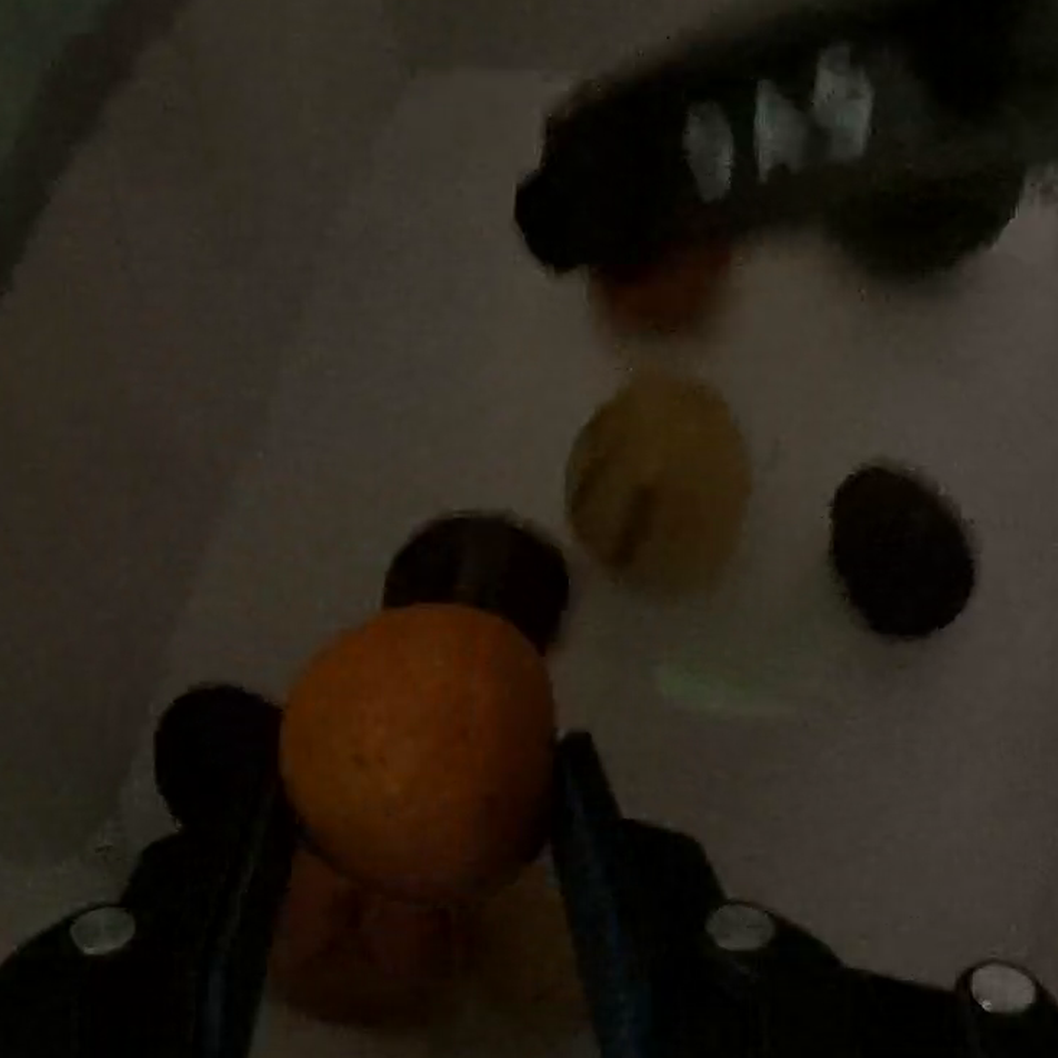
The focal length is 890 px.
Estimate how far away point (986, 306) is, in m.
0.219
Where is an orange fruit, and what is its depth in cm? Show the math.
Pixel: (417, 725)
Opposite edges: (417, 605), (417, 901)
Apparent span = 901 − 605 = 296 px
True span ≈ 3.7 cm
Depth = focal length × true span / apparent span = 890 × 3.7 / 296 = 11.1 cm
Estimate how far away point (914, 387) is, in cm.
21.5
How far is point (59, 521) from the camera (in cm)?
16.3
